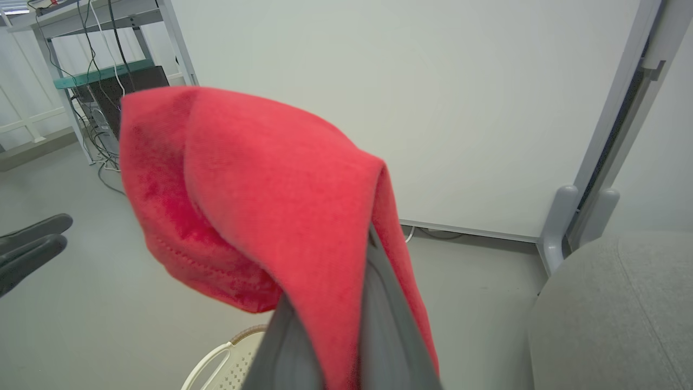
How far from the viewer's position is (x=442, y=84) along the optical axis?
1.801 ft

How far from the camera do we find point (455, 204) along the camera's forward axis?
69.9cm

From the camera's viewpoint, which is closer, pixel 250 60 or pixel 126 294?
pixel 250 60

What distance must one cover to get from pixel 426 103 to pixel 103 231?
125.5cm

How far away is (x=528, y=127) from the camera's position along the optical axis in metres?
0.539

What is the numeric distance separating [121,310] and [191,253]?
2.890 ft

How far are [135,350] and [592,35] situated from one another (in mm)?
1135

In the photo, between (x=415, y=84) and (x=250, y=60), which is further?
(x=250, y=60)

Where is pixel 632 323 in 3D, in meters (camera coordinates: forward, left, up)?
(0.243, -0.287, -0.130)

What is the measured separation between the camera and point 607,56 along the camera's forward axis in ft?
1.417

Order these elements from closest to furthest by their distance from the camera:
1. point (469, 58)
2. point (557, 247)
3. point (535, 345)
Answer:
point (535, 345), point (469, 58), point (557, 247)

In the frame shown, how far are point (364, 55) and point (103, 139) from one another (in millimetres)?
1769

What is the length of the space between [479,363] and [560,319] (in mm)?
244

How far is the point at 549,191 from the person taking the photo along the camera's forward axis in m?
0.597

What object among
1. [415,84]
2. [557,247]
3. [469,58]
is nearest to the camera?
[469,58]

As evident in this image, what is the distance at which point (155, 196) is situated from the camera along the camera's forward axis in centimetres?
8.9

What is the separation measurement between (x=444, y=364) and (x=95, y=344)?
83.0 cm

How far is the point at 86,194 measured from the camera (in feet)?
4.190

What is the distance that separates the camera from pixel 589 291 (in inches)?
12.03

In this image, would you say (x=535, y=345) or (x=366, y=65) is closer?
(x=535, y=345)

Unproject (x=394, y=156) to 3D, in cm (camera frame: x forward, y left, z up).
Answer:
(67.7, -13.0, 9.4)

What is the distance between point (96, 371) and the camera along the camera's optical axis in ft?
1.867

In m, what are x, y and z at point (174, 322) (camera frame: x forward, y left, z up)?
(0.658, 0.429, -0.329)
